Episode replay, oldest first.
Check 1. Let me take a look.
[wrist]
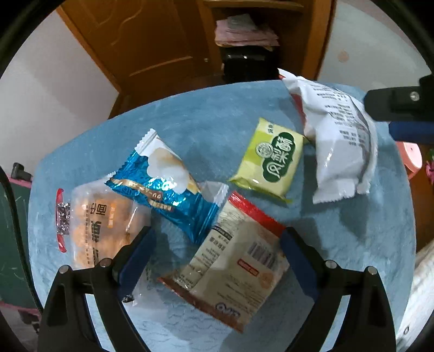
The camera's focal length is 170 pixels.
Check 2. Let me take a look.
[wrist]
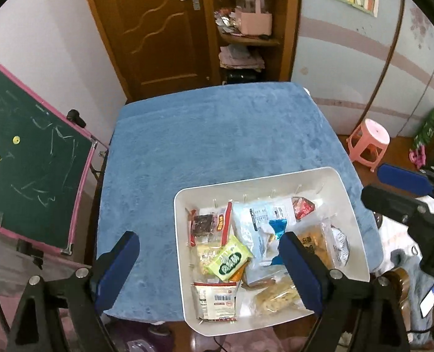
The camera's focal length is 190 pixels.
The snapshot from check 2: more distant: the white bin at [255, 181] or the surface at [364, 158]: The surface at [364, 158].
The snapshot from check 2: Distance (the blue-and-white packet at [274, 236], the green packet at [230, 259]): 0.08 meters.
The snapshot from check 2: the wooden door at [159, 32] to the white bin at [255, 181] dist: 1.47 meters.
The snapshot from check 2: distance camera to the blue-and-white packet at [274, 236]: 0.29 meters.
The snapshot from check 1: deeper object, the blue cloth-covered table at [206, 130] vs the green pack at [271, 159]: The blue cloth-covered table.
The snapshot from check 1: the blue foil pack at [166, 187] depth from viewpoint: 0.09 meters.
